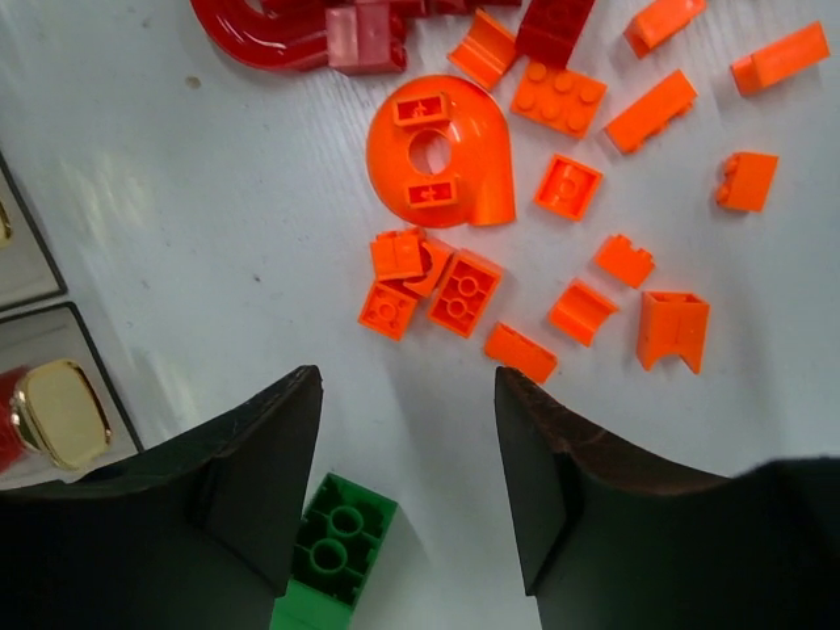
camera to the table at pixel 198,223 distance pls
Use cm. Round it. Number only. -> 19
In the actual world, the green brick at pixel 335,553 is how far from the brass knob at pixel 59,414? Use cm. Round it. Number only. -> 11
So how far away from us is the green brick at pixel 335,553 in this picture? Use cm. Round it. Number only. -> 18
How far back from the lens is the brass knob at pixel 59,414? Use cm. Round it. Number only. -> 18
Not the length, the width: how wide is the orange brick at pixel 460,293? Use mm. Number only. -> 16
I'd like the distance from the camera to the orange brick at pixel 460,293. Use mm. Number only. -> 167
